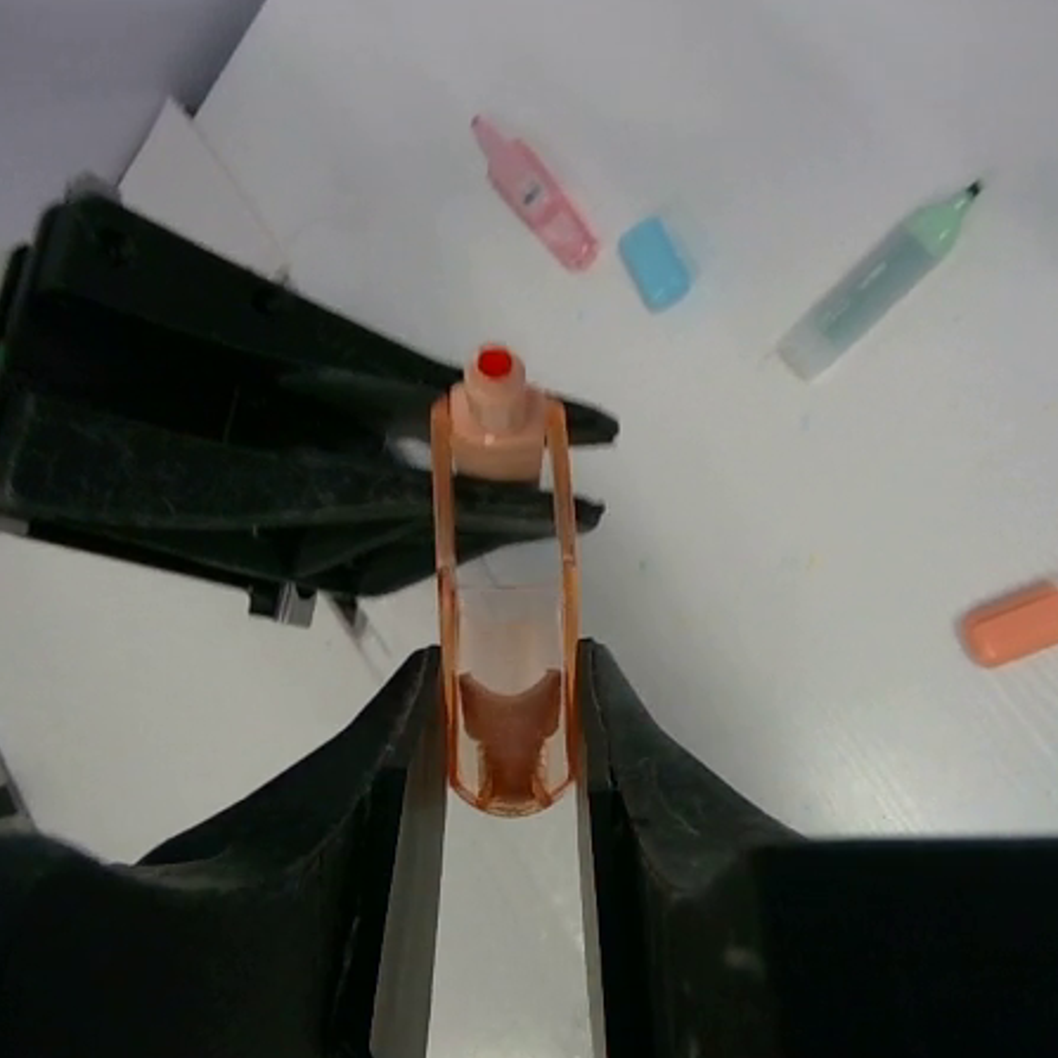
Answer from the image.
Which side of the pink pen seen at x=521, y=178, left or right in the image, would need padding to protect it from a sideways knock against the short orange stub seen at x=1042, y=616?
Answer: Right.
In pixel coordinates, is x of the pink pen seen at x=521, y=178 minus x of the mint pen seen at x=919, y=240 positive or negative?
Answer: Negative.
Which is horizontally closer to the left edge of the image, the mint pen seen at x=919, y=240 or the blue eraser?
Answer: The blue eraser.
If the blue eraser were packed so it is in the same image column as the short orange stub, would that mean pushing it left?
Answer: No.
